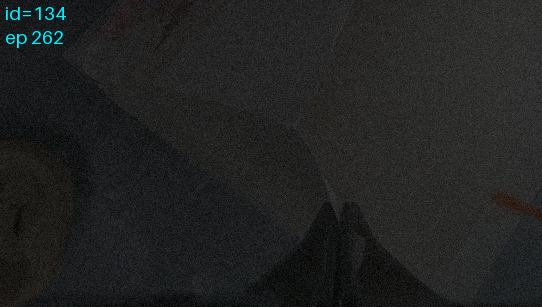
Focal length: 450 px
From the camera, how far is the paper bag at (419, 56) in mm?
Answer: 250 mm.
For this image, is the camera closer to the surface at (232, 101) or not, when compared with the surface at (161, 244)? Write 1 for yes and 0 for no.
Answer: 1
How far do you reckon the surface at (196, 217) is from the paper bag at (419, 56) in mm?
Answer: 227 mm.
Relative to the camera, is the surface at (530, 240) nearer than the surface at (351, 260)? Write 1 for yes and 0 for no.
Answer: 0
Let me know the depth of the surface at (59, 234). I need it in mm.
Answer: 300 mm.
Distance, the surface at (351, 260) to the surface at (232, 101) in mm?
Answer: 63 mm.
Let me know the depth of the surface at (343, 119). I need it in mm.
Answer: 258 mm.
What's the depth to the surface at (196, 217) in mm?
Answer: 387 mm.
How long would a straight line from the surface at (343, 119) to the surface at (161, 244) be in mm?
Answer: 202 mm.
